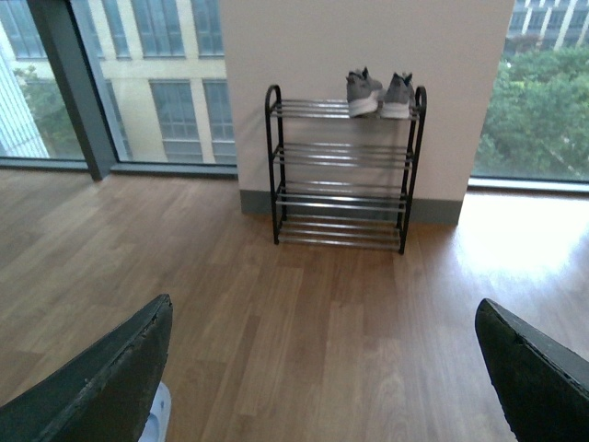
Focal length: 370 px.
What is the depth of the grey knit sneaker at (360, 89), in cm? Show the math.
Real size ≈ 11.8 cm
Opposite edges: (359, 73), (364, 114)
Size in pixels = √((364 - 359)² + (114 - 73)²) = 41 px
Distance from the camera = focal length · real size / size in pixels = 370 · 11.8 / 41 = 106.5 cm
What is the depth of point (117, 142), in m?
1.897
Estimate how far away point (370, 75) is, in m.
1.178
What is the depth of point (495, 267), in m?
1.194
